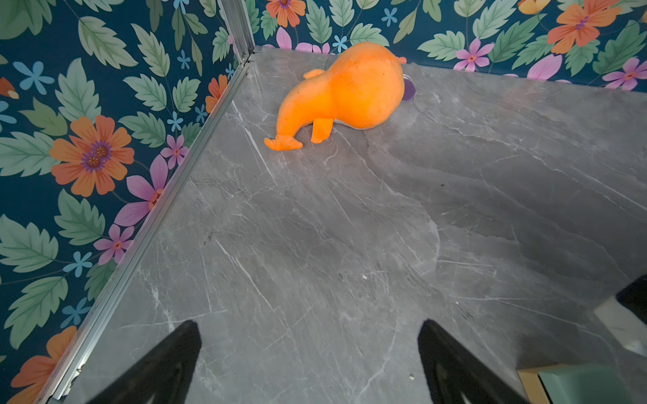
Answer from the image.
<question>Give me the side offset to the orange plush toy, measured from the fingertips.</question>
<answer>right by 58 mm</answer>
<question>How much farther forward along the gripper's pointing direction is the orange plush toy than the fingertips?</question>
<answer>approx. 286 mm</answer>
<question>Which direction along the image's vertical axis must the gripper shift to point at the orange plush toy?</question>
<answer>up</answer>
